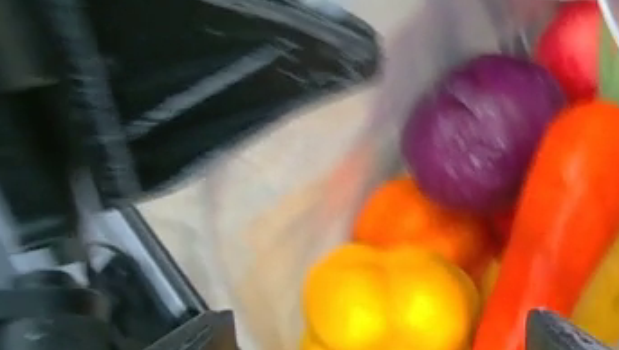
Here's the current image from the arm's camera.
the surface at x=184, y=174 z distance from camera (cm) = 20.9
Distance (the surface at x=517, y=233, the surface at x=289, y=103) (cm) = 11.1
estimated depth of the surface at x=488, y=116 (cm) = 31.4
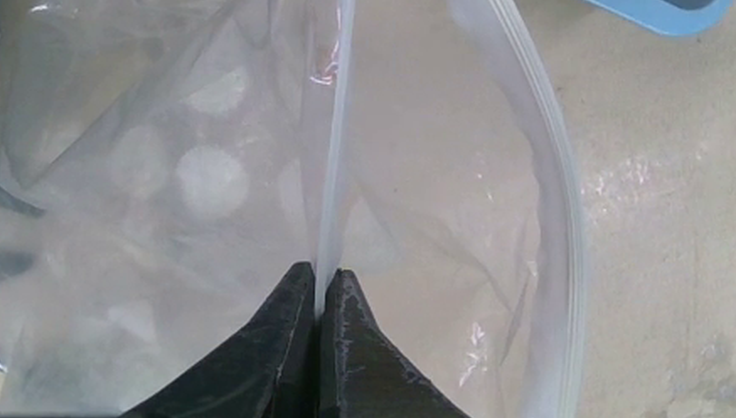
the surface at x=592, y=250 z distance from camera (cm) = 35.1
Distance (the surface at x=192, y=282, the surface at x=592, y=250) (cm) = 18.6
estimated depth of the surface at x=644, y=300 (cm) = 35.9
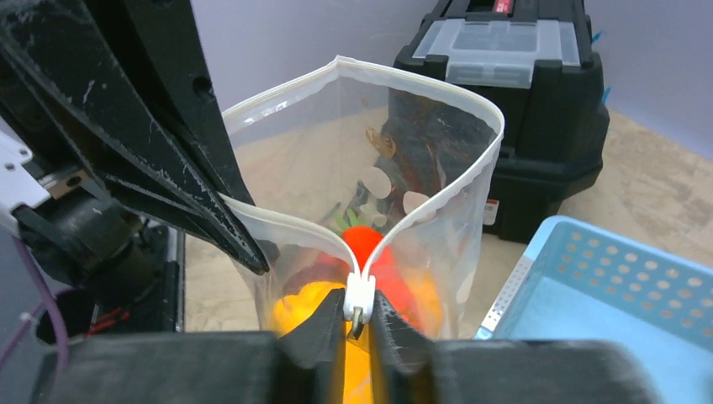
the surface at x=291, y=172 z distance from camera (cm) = 23.2
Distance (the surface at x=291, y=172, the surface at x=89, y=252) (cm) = 23.1
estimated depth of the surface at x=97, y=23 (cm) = 10.8
